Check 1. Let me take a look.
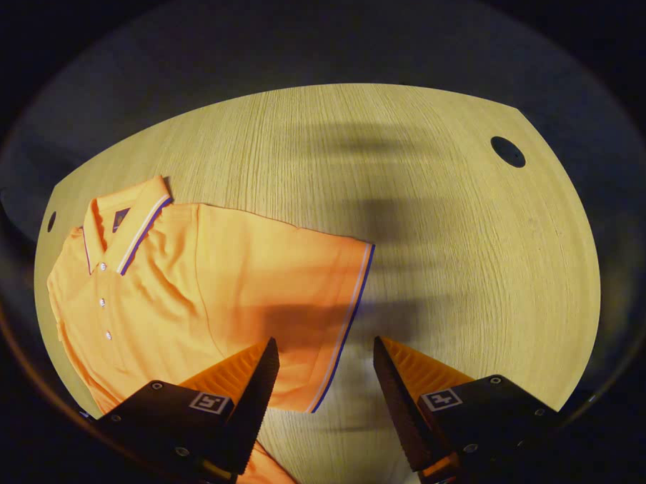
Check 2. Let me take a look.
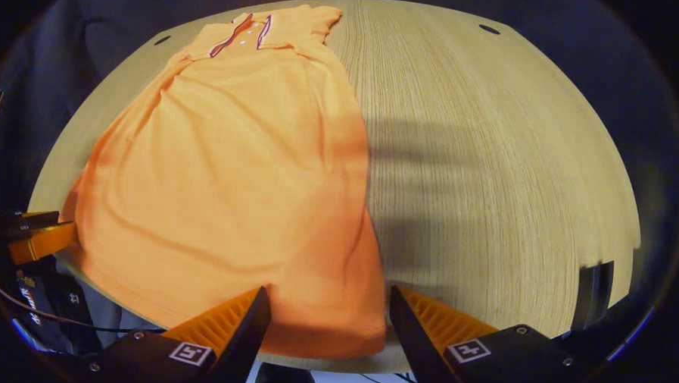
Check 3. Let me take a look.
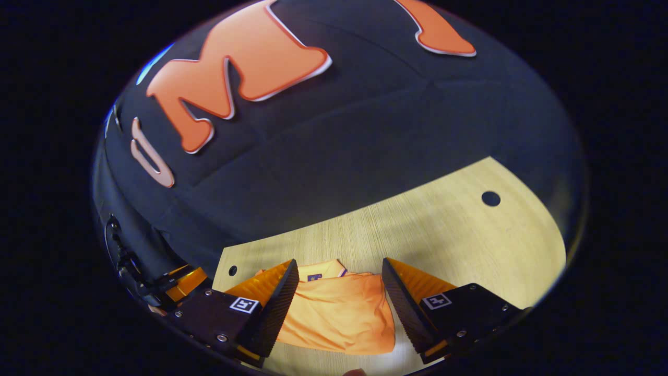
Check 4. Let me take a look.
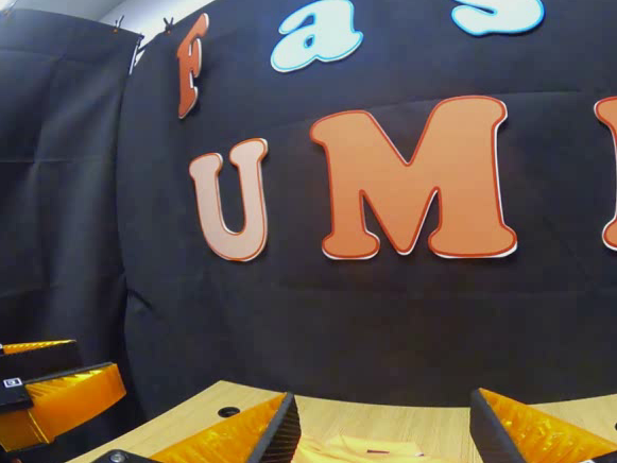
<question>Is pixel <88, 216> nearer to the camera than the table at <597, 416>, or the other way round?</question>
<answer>table at <597, 416></answer>
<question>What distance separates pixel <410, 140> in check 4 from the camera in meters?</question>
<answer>0.580</answer>
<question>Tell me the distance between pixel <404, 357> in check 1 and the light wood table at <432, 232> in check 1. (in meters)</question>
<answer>0.109</answer>
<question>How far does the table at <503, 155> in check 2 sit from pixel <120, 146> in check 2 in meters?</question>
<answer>0.397</answer>
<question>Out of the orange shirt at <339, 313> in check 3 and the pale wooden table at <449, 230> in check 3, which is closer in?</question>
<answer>orange shirt</answer>
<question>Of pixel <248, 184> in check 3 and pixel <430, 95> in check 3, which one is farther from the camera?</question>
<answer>pixel <248, 184> in check 3</answer>
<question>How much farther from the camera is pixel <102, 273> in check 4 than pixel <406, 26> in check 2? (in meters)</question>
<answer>0.528</answer>
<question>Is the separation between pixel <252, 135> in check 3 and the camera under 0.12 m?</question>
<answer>nope</answer>
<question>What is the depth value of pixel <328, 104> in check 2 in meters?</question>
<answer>0.203</answer>
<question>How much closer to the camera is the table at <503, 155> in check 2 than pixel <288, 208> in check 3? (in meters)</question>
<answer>0.256</answer>
